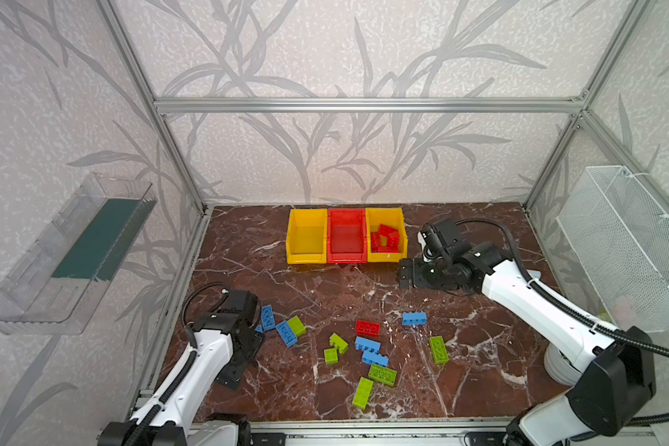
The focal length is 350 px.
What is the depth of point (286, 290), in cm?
101.3
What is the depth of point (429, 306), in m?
0.983
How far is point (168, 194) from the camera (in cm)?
107.7
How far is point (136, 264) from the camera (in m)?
0.923
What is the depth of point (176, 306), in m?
1.007
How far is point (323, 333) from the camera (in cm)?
93.6
